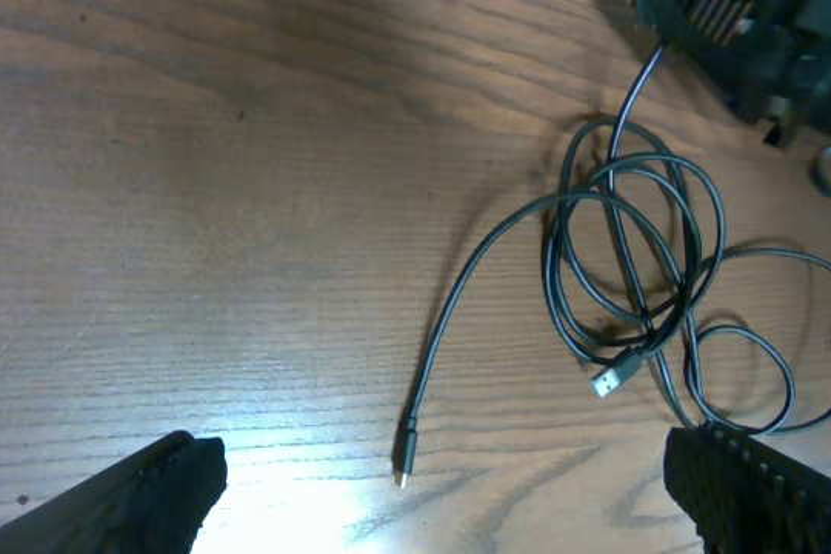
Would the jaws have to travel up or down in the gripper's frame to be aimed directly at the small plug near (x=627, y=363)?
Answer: down
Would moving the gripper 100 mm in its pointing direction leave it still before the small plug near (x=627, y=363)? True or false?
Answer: true
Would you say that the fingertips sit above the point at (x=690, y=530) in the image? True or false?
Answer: true
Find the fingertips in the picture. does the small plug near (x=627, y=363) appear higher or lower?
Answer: higher
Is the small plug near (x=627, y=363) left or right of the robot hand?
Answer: right
